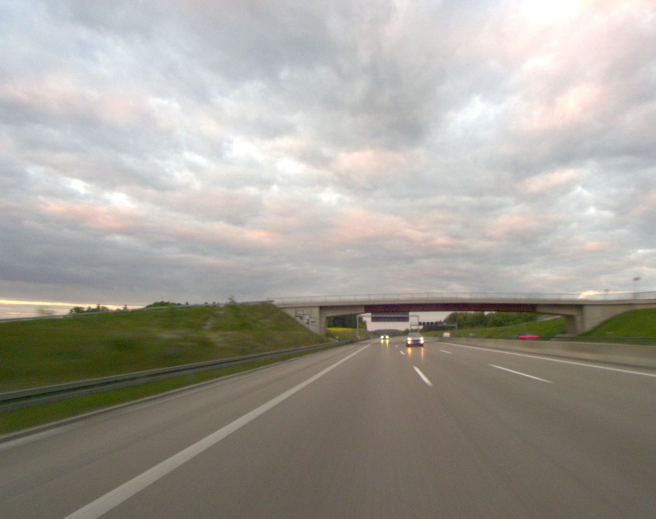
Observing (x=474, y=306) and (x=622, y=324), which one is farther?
(x=474, y=306)

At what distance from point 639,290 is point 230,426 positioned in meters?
70.4

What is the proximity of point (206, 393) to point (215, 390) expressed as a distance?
1.87 ft

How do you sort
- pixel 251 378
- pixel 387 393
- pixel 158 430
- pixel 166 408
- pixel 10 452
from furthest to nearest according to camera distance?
pixel 251 378 > pixel 387 393 > pixel 166 408 > pixel 158 430 > pixel 10 452

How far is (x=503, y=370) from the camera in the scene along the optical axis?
15146mm

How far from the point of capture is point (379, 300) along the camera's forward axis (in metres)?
62.9

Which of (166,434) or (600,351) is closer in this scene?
(166,434)

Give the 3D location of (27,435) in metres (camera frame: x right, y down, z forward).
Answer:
(-5.12, 3.05, 7.23)

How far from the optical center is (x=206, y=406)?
32.3 feet

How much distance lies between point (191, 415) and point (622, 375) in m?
13.5

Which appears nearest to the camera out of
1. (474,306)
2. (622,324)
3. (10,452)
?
(10,452)

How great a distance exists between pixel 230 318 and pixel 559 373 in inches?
2187

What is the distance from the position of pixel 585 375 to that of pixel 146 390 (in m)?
14.0

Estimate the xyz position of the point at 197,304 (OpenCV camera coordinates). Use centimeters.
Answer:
(-2107, 773, 6980)

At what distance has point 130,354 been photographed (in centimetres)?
1566

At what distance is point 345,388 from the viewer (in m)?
11.8

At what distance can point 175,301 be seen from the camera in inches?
2500

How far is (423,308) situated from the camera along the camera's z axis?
6652 cm

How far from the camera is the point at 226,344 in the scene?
963 inches

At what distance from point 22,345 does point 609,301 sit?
7268cm

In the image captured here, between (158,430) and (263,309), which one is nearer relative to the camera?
(158,430)

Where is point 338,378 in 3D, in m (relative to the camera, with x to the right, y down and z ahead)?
(0.43, 4.44, 14.67)

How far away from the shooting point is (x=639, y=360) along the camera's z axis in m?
13.6
